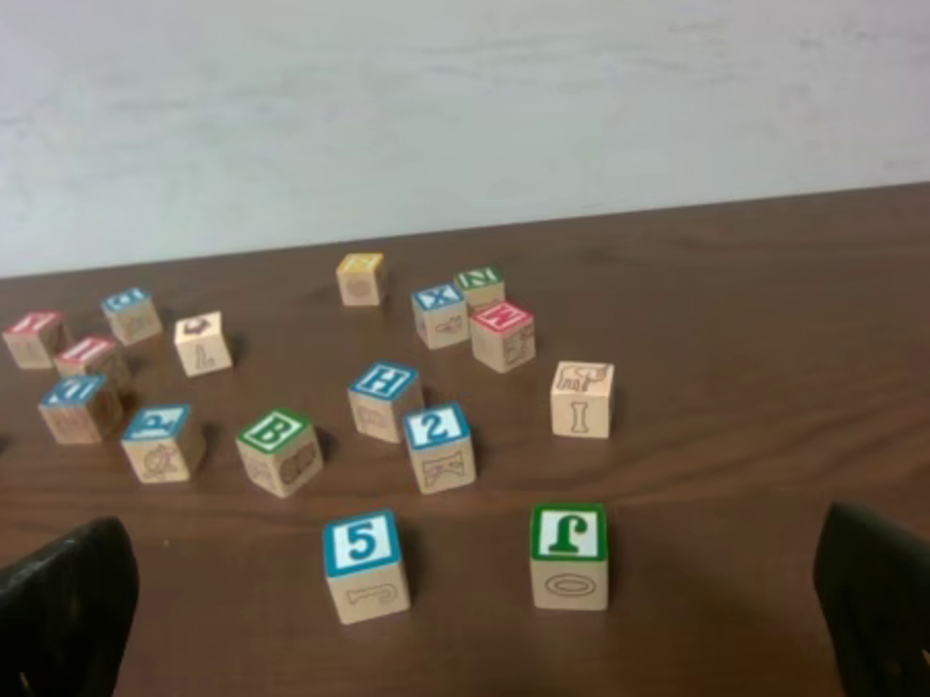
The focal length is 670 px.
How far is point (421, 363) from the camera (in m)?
0.440
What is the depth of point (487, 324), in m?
0.416
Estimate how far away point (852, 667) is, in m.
0.088
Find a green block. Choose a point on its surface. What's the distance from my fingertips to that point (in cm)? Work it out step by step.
Where the fingertips would meet: at (462, 577), depth ≈ 9.5 cm
Green block: at (568, 526), depth ≈ 27.2 cm
Forward = object depth - fingertip depth = 27.2 - 9.5 = 17.7 cm
Right of the fingertips ≈ 4.3 cm
Down from the fingertips ≈ 4.5 cm
Total distance = √(forward² + right² + down²) = √(17.7² + 4.3² + 4.5²) = 18.8 cm
